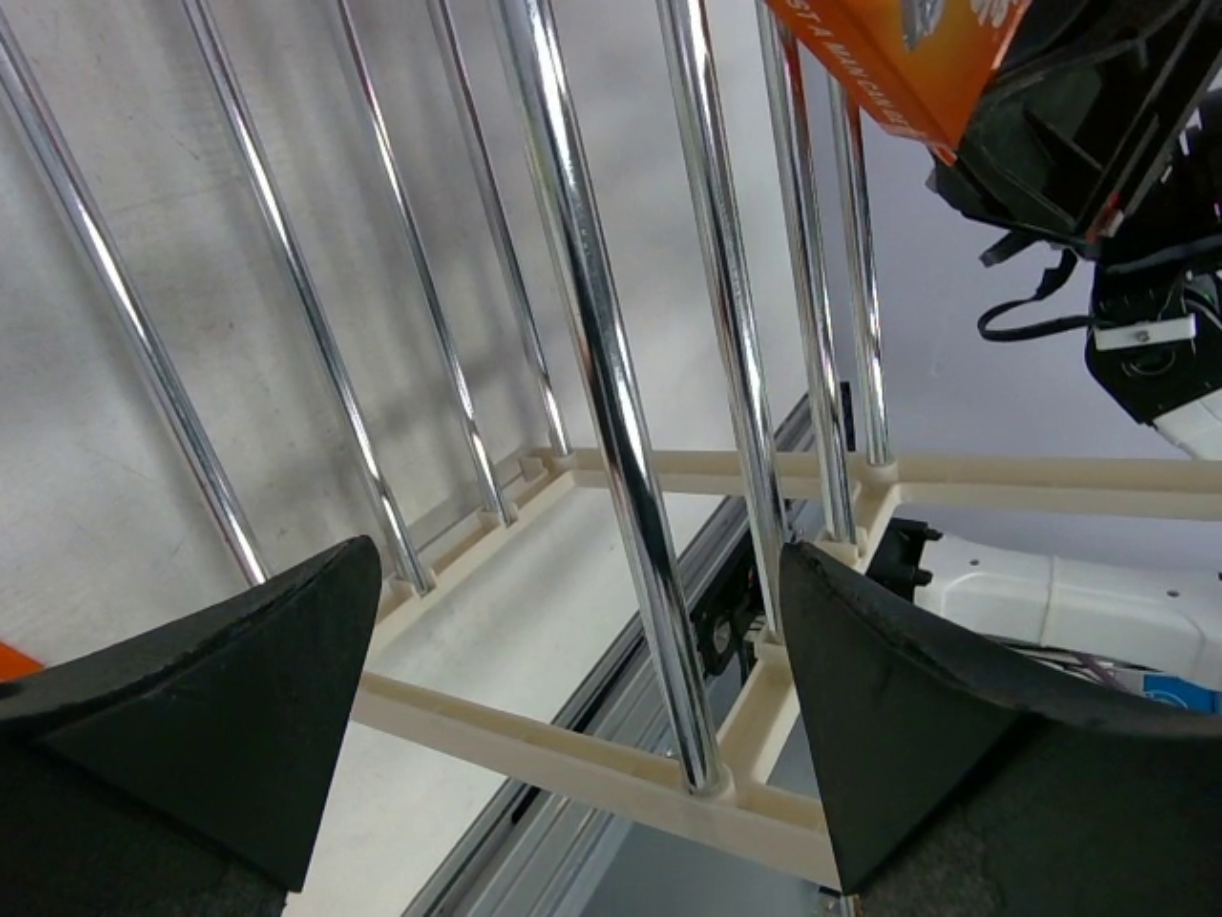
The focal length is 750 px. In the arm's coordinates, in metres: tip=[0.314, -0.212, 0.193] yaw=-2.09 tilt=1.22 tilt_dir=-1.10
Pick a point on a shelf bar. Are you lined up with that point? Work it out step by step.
Shelf bar: at (527, 37)
Going straight down, the gripper lands at: (582, 553)
Gap right in the image ≈ -0.043 m
Gap up in the image ≈ 0.076 m
Image right, in the arm's axes = (cos(yaw), sin(yaw)) = (cos(-2.09), sin(-2.09)) = (-0.496, -0.868)
Image up, in the arm's axes = (-sin(yaw), cos(yaw)) = (0.868, -0.496)
Move = gap right * image right + gap up * image up = -0.043 * (-0.496, -0.868) + 0.076 * (0.868, -0.496) = (0.087, 0.000) m
Target = tip + move = (0.314, -0.212) + (0.087, 0.000) = (0.401, -0.212) m
Distance to move = sqrt(0.087^2 + 0.000^2) = 0.087 m
Lined up (within 0.02 m)? 0.087 >= 0.02, so no
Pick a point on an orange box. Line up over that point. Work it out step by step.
Orange box: at (913, 62)
Going straight down, the gripper lands at: (582, 553)
Gap right in the image ≈ 0.109 m
Gap up in the image ≈ 0.140 m
Image right, in the arm's axes = (cos(yaw), sin(yaw)) = (cos(-2.09), sin(-2.09)) = (-0.496, -0.868)
Image up, in the arm's axes = (-sin(yaw), cos(yaw)) = (0.868, -0.496)
Move = gap right * image right + gap up * image up = 0.109 * (-0.496, -0.868) + 0.140 * (0.868, -0.496) = (0.067, -0.164) m
Target = tip + move = (0.314, -0.212) + (0.067, -0.164) = (0.381, -0.376) m
Distance to move = sqrt(0.067^2 + (-0.164)^2) = 0.177 m
Lined up to begin with (within 0.02 m)? 0.177 >= 0.02, so no
